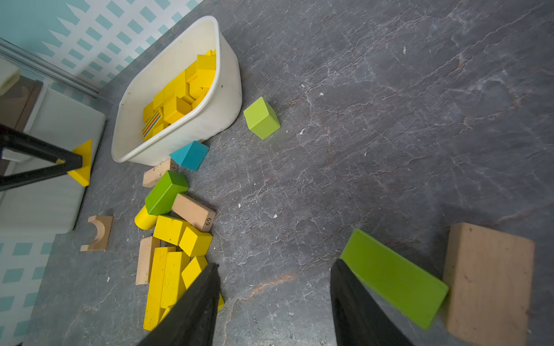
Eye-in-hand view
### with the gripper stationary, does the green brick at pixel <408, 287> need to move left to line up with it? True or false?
true

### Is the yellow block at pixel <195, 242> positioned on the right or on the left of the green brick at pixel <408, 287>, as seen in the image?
left

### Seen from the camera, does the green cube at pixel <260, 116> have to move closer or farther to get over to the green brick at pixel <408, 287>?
closer

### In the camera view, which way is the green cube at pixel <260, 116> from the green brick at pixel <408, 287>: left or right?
left

